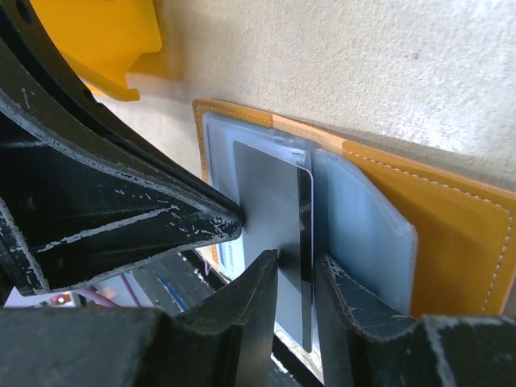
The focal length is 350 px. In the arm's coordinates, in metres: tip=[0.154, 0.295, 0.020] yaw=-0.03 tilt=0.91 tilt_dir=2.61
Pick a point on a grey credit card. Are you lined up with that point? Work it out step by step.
Grey credit card: pixel (272, 181)
Going straight down, the gripper lands at: (294, 260)
Gap right in the picture ~ -0.011 m
Gap up in the picture ~ 0.033 m
Picture right, in the arm's axes = (cos(yaw), sin(yaw)) = (cos(-0.03), sin(-0.03)) = (1.000, -0.030)
Picture up, in the arm's axes = (-sin(yaw), cos(yaw)) = (0.030, 1.000)
Move = gap right * picture right + gap up * picture up = -0.011 * (1.000, -0.030) + 0.033 * (0.030, 1.000) = (-0.010, 0.033) m
Target = tip + move = (0.154, 0.295) + (-0.010, 0.033) = (0.144, 0.328) m
Distance to move = sqrt((-0.010)**2 + 0.033**2) = 0.034 m
Lined up (within 0.02 m)? 0.034 >= 0.02, so no
